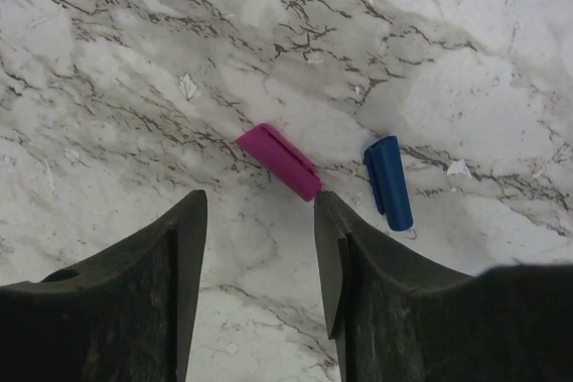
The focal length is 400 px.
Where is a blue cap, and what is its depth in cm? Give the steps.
Pixel: (383, 160)
Opposite edges: (379, 140), (396, 230)
Span in the image = √((396 − 379)² + (230 − 140)²) = 92 px
Real span ≈ 4.1 cm
Depth = focal length × real span / span in the image = 400 × 4.1 / 92 = 17.8 cm
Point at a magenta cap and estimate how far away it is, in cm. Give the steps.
Pixel: (264, 143)
Opposite edges: (272, 172), (294, 146)
Span in the image = √((294 − 272)² + (172 − 146)²) = 34 px
Real span ≈ 1.5 cm
Depth = focal length × real span / span in the image = 400 × 1.5 / 34 = 17.6 cm
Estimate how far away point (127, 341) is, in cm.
6.6
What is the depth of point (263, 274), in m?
0.197
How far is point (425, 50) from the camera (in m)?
0.159
